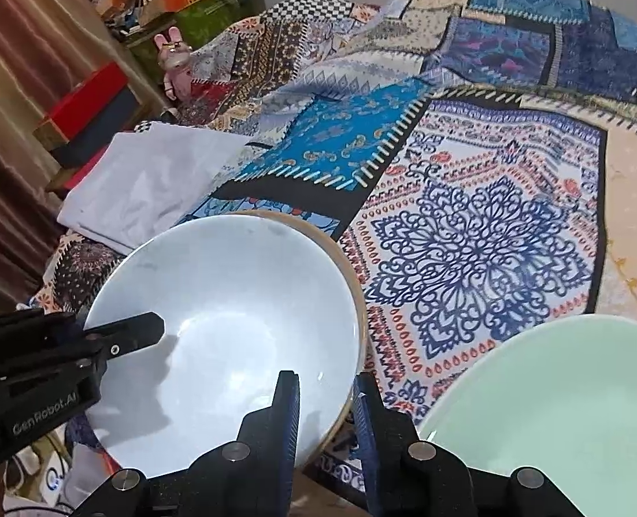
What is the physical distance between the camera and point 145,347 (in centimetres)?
17.5

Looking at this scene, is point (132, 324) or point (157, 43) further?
point (157, 43)

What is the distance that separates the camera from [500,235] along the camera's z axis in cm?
20.0

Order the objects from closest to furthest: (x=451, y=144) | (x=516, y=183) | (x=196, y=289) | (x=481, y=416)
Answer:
(x=481, y=416), (x=196, y=289), (x=516, y=183), (x=451, y=144)

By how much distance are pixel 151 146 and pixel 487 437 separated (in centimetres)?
72.8

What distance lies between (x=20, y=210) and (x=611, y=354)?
174.3 centimetres

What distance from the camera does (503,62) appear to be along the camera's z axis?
425 mm

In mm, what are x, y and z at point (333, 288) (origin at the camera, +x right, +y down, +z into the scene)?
(7, 13, 158)

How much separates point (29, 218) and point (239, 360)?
1.584 metres

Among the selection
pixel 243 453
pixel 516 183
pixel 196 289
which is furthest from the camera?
pixel 516 183

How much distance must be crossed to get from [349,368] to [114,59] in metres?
1.721

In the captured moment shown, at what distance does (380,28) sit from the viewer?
0.582 metres

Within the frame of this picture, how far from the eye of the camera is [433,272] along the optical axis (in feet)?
0.668

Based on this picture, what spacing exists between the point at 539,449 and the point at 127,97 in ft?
3.697

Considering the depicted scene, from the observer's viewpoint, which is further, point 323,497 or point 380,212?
point 380,212

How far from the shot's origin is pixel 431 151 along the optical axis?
0.272 metres

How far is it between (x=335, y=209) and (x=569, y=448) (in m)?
0.212

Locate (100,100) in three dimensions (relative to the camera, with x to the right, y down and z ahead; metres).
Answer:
(-0.589, -0.451, 0.777)

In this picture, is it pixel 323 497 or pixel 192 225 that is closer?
pixel 323 497

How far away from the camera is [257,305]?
182mm

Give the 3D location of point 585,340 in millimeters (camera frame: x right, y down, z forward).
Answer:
(122, 34, 127)

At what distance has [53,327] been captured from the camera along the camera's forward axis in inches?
6.10

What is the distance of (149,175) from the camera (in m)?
0.619
